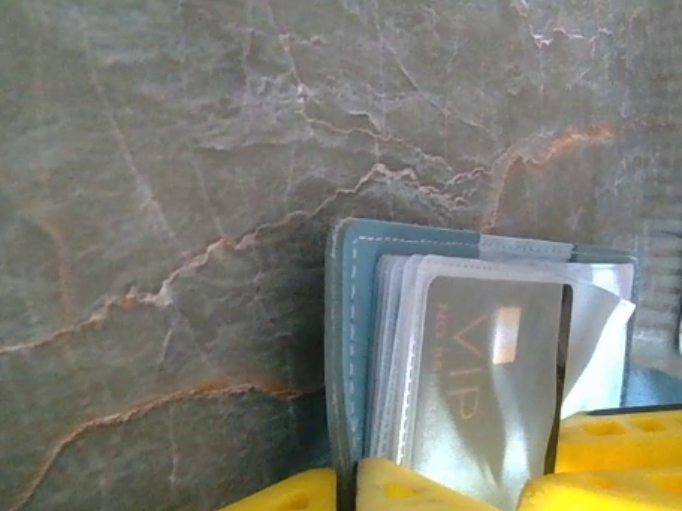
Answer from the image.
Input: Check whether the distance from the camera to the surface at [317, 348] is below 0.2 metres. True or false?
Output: True
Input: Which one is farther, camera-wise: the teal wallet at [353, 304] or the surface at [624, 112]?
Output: surface at [624, 112]
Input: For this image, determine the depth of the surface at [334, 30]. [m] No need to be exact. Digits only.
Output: 0.10
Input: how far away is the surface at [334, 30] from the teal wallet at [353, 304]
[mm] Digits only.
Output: 46
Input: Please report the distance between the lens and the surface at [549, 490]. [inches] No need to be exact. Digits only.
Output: 4
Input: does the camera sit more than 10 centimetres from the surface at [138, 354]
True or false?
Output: False
